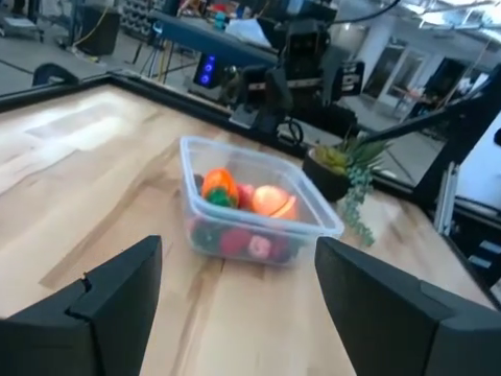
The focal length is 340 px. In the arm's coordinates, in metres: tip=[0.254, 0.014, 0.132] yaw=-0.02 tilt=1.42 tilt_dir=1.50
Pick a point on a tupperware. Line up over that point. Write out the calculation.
Tupperware: pixel (254, 201)
Where the gripper would land: below the picture
Gap right in the picture ≈ 0.078 m
Gap up in the picture ≈ 0.243 m
Picture right, in the arm's axes = (cos(yaw), sin(yaw)) = (cos(-0.02), sin(-0.02)) = (1.000, -0.020)
Picture up, in the arm's axes = (-sin(yaw), cos(yaw)) = (0.020, 1.000)
Move = gap right × picture right + gap up × picture up = 0.078 × (1.000, -0.020) + 0.243 × (0.020, 1.000) = (0.083, 0.241) m
Goal = tip + move = (0.254, 0.014) + (0.083, 0.241) = (0.337, 0.255) m
Distance to move = √(0.083² + 0.241²) = 0.255 m
Lined up before moving (within 0.02 m)? 0.255 ≥ 0.02, so no
